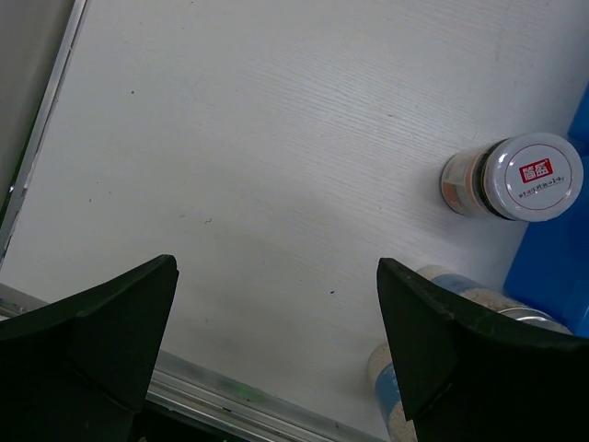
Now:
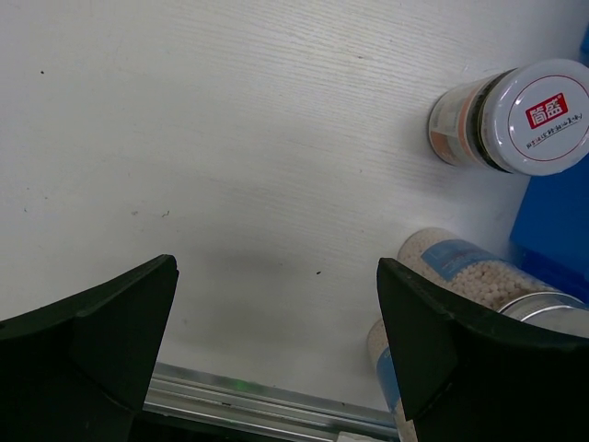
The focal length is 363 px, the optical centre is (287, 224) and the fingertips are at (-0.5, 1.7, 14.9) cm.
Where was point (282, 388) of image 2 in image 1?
[283, 398]
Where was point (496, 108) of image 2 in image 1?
[495, 165]
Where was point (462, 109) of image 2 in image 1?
[469, 164]
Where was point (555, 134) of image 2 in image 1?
[542, 190]
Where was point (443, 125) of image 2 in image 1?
[453, 177]
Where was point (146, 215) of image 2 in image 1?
[192, 219]
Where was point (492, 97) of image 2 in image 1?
[493, 155]
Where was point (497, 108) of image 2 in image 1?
[496, 164]
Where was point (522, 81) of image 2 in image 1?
[517, 146]
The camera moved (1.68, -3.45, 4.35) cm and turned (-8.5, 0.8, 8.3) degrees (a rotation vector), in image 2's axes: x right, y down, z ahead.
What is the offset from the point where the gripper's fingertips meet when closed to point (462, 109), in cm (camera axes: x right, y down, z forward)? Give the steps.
Match in image 1: (469, 164)
Lens distortion: small
Corrected for the turn = (469, 164) rotated by (8.5, -0.8, -8.3) degrees = (455, 81)
Shift in y = 81 - 109 = -28 px
Pixels from centre = 81 - 224 = -143 px
Depth = (focal length * move down - pixels from centre * move ahead) / shift = (363 * (-3.45) - (-143) * 4.35) / (-28) = (-1252.35 - (-622.05)) / (-28) = -630.3 / (-28) = 22.5 cm
Right of the camera = (x - centre x) * depth / focal length = (462 - 287) * 22.5 / 363 = 10.8 cm
Down from the camera = (y - centre y) * depth / focal length = (109 - 224) * 22.5 / 363 = -7.1 cm
Offset = (right, down, depth) - fingertips = (10.8, -7.1, 22.5) - (-0.5, 1.7, 14.9) = (11.3, -8.8, 7.6) cm
Would the fingertips close on that exact spot? no
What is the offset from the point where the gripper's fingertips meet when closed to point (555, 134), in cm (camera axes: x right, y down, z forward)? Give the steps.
Match in image 1: (542, 190)
Lens distortion: small
Corrected for the turn = (542, 190) rotated by (8.5, -0.8, -8.3) degrees = (531, 98)
Shift in y = 98 - 134 = -36 px
Pixels from centre = 98 - 224 = -126 px
Depth = (focal length * move down - pixels from centre * move ahead) / shift = (363 * (-3.45) - (-126) * 4.35) / (-36) = (-1252.35 - (-548.1)) / (-36) = -704.25 / (-36) = 19.6 cm
Right of the camera: about 14.7 cm
Down from the camera: about -4.9 cm
Offset = (right, down, depth) - fingertips = (14.7, -4.9, 19.6) - (-0.5, 1.7, 14.9) = (15.2, -6.6, 4.7) cm
Would the fingertips close on that exact spot? no
